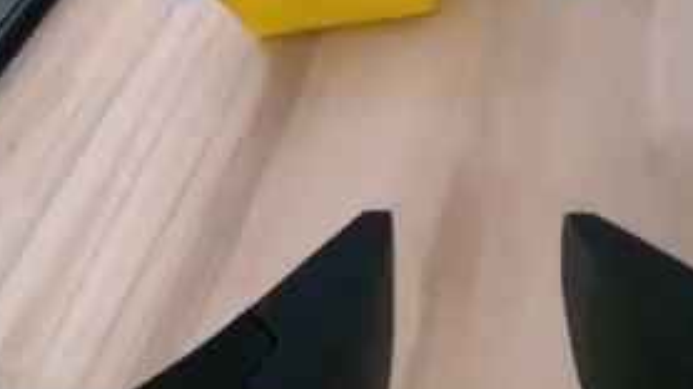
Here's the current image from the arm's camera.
point (532, 278) range from camera: 13.9 in
viewer distance to point (200, 13): 23.0 in
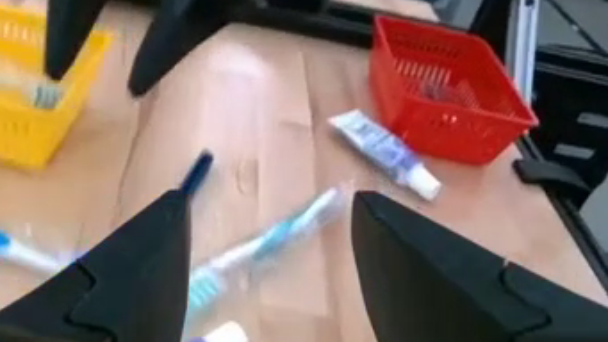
point (346, 248) range from camera: 15.1 in
viewer distance to point (341, 122): 18.8 in
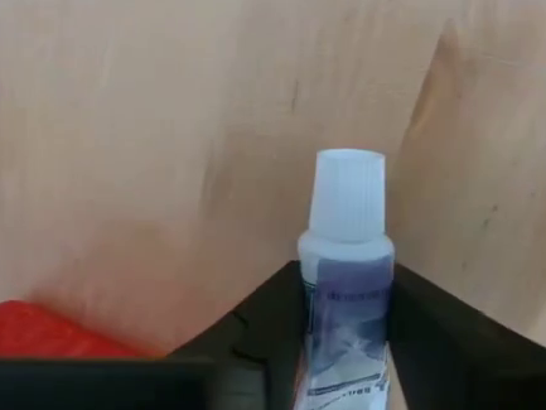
point (299, 130) range from camera: 3.8 in
viewer distance to point (135, 22): 3.9 in
